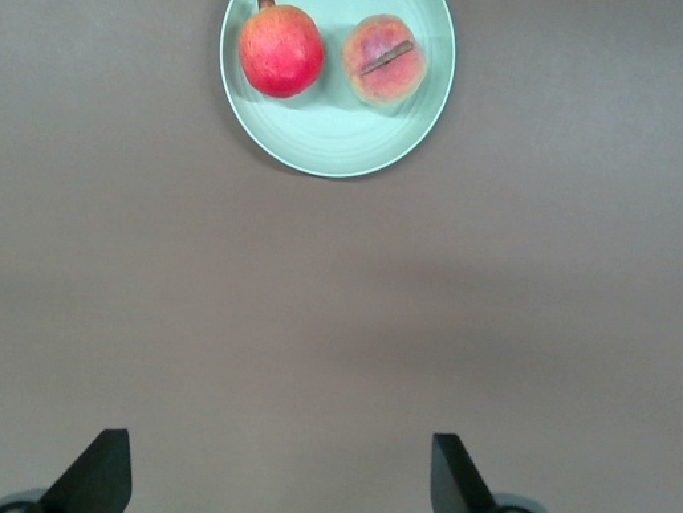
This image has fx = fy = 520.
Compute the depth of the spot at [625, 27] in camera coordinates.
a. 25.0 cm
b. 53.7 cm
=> b
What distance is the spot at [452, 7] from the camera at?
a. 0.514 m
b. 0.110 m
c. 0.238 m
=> a
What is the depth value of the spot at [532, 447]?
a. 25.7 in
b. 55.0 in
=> a
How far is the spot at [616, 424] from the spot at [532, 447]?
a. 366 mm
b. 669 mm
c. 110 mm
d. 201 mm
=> c
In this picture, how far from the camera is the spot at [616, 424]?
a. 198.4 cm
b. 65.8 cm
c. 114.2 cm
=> b
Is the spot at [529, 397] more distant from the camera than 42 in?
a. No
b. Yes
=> a
